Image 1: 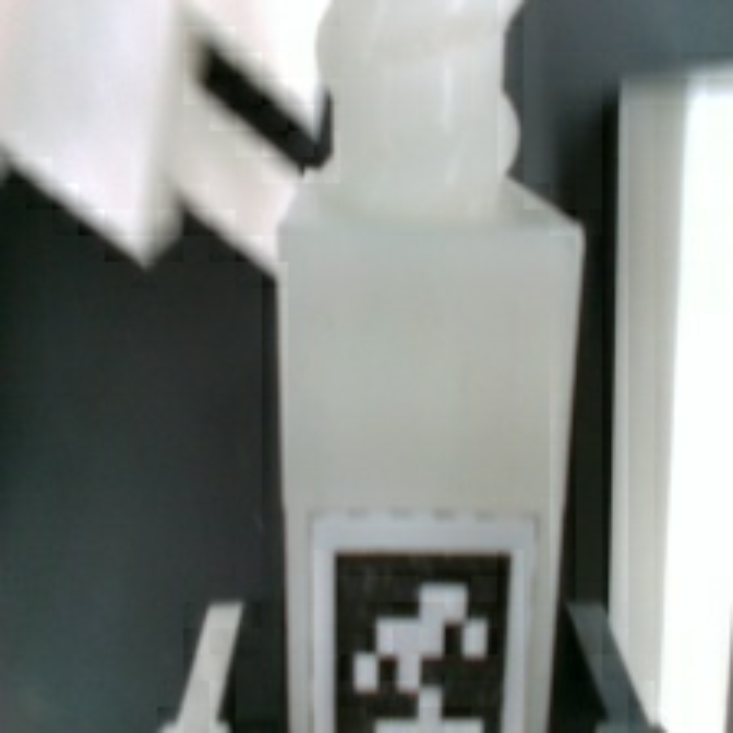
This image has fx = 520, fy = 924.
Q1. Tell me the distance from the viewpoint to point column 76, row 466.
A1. 15.6 cm

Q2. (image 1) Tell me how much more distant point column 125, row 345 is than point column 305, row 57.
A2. 3.5 cm

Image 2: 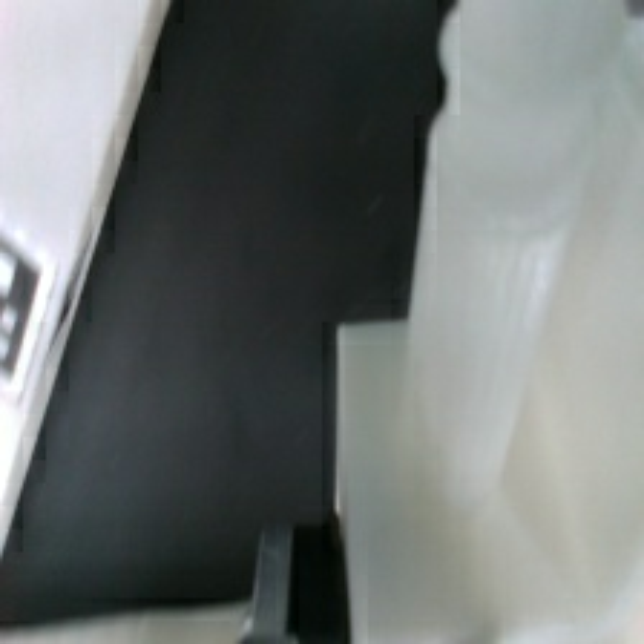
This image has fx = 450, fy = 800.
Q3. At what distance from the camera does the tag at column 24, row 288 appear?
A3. 10.6 cm

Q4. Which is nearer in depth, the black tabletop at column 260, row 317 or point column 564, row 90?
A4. Point column 564, row 90

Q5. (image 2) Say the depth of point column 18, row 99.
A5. 9.4 cm

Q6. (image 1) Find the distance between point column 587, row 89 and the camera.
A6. 14.9 cm

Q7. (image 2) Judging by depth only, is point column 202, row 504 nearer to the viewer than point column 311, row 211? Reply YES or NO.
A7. NO

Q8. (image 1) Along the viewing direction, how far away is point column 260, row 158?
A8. 12.7 cm

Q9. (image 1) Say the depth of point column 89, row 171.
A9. 11.7 cm

